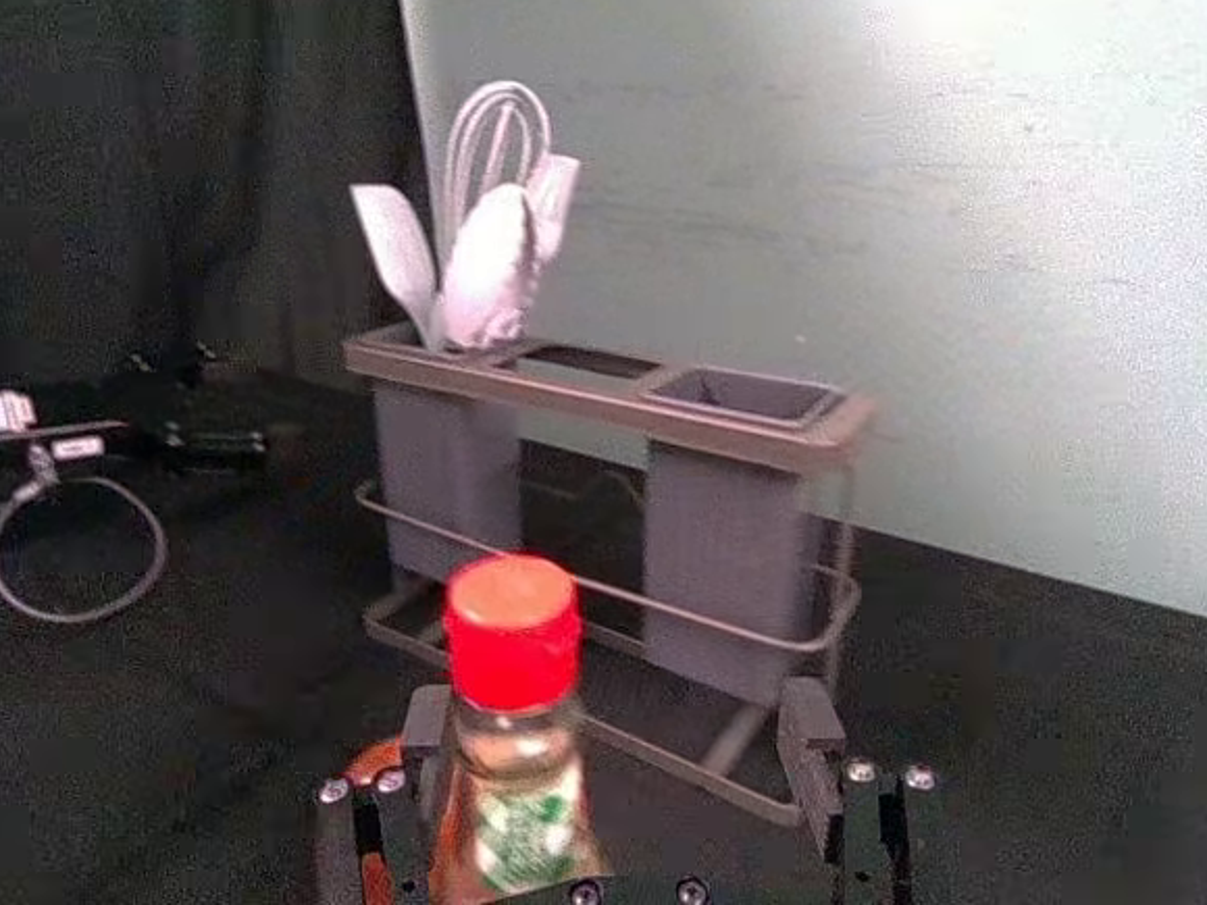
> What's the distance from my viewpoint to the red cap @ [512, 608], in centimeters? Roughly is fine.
18 centimeters.
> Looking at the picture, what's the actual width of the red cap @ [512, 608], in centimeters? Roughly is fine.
3 centimeters.
